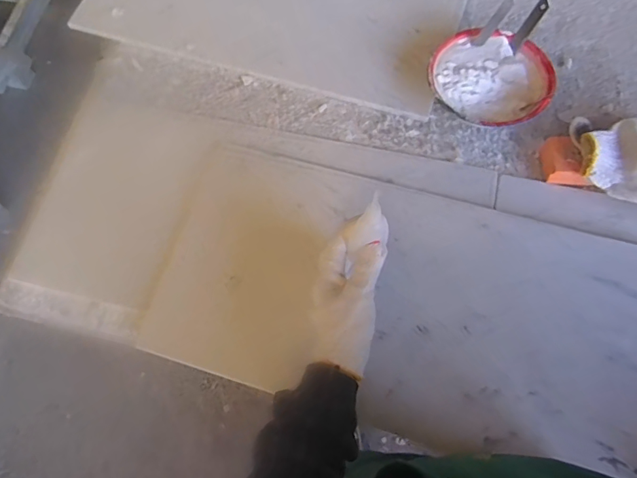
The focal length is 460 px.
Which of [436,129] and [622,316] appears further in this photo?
[436,129]

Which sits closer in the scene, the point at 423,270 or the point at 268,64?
the point at 423,270

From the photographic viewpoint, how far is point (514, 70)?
673mm

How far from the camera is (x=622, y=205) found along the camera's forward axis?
0.605m

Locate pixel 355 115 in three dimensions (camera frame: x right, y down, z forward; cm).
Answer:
(5.2, -18.1, 68.7)

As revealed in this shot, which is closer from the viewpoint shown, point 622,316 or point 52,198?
point 622,316

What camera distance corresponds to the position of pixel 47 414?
4.109 ft

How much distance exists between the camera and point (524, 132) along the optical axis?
683 millimetres

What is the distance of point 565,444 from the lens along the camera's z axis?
500 mm

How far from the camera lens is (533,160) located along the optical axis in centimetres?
66.2

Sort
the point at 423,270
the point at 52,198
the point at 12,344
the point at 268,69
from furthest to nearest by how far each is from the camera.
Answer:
the point at 12,344 > the point at 268,69 > the point at 52,198 > the point at 423,270

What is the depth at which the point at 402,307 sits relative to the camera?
0.557m

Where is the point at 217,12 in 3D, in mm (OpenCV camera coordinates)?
(-164, -365, 745)

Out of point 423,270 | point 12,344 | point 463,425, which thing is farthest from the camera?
point 12,344

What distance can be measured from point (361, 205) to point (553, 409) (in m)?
0.322

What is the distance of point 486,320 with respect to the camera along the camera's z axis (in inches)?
21.79

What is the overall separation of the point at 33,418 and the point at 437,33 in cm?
139.8

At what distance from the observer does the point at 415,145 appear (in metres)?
0.672

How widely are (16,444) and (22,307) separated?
36.23 inches

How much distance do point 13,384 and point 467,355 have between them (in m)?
1.323

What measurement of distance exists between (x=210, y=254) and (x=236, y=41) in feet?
1.183

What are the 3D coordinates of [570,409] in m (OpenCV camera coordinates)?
(0.278, 0.189, 0.514)

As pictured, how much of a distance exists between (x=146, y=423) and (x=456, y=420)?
3.437ft
